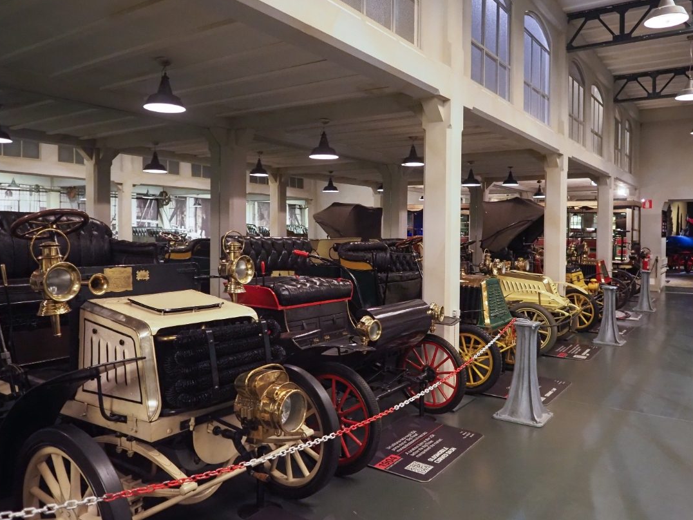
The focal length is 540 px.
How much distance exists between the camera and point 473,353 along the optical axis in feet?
17.9

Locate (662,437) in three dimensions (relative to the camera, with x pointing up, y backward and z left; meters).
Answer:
(-1.43, -4.32, -2.54)

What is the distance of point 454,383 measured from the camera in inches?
184

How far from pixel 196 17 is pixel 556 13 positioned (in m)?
6.21

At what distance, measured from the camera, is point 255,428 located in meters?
2.46

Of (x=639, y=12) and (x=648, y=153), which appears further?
(x=648, y=153)

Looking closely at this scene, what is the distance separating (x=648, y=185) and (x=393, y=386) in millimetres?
15094

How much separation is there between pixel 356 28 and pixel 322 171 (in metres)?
11.0

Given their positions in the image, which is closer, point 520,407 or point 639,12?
point 520,407

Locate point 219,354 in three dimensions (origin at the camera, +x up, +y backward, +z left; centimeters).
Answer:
(-46, -258, 61)

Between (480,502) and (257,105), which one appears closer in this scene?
(480,502)

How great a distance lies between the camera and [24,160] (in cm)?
1169

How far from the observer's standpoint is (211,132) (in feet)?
27.0

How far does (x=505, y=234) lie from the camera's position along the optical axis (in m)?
8.53

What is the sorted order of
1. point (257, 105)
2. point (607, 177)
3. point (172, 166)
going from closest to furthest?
1. point (257, 105)
2. point (607, 177)
3. point (172, 166)

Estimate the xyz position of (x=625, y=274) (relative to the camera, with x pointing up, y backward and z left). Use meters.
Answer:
(-0.34, -12.30, -6.38)

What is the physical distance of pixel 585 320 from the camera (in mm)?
8911

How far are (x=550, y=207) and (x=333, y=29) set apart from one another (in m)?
6.24

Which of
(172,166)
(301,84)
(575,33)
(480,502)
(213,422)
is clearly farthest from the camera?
(172,166)

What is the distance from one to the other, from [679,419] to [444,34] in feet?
13.4

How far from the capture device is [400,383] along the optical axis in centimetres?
484

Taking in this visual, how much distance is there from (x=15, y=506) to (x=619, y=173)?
14.3 metres

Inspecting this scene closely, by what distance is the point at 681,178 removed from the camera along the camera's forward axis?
16.2m
